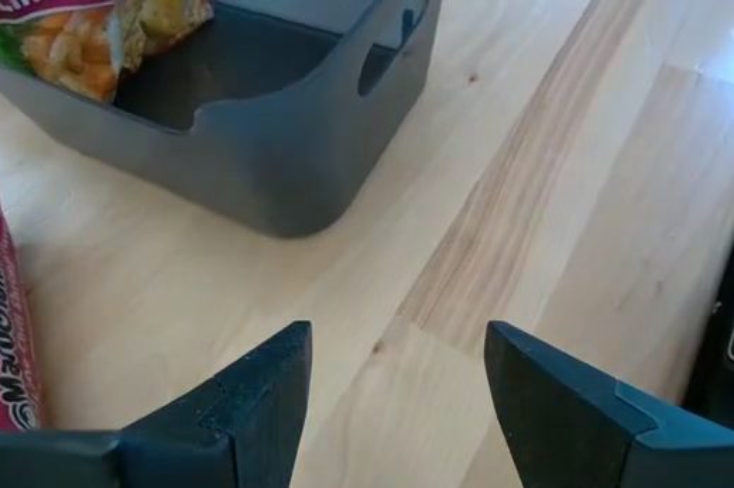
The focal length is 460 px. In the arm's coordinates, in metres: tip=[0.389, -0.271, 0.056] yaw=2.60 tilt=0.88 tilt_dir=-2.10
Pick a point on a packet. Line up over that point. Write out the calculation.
Packet: at (82, 34)
Spot straight below the gripper: (385, 401)
Offset right in the image ≈ -0.134 m
Offset up in the image ≈ 0.154 m
Image right, in the arm's axes = (cos(yaw), sin(yaw)) = (cos(2.60), sin(2.60)) = (-0.857, 0.516)
Image up, in the arm's axes = (-sin(yaw), cos(yaw)) = (-0.516, -0.857)
Move = offset right × image right + offset up × image up = -0.134 × (-0.857, 0.516) + 0.154 × (-0.516, -0.857) = (0.035, -0.201) m
Target = tip + move = (0.389, -0.271) + (0.035, -0.201) = (0.424, -0.472) m
Distance to move = √(0.035² + (-0.201)²) = 0.204 m
Lined up before moving (within 0.02 m)? 0.204 ≥ 0.02, so no
